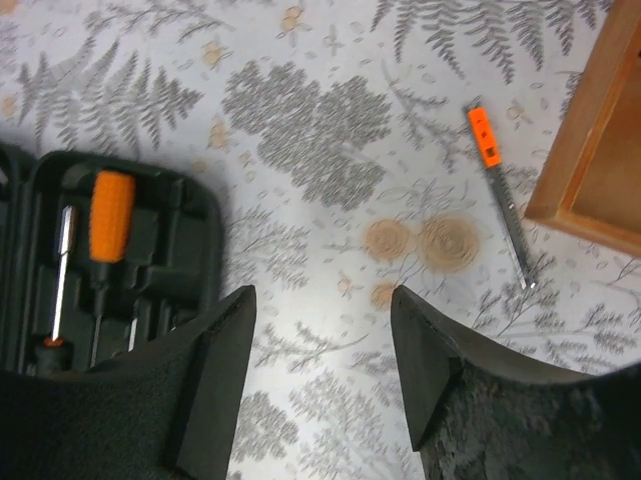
Should the gripper translate right or left in the image frame to decrease separation from the wooden tray at 586,197?
(a) left
(b) right
=> (b) right
To be placed on the wooden tray at 586,197, does the thin screwdriver at 54,354 have to go down or up in the frame?
(a) up
(b) down
=> (a) up
In comparison with the thin screwdriver at 54,354, is the wooden tray at 586,197 positioned left or right in the photo?
(a) right
(b) left
=> (a) right
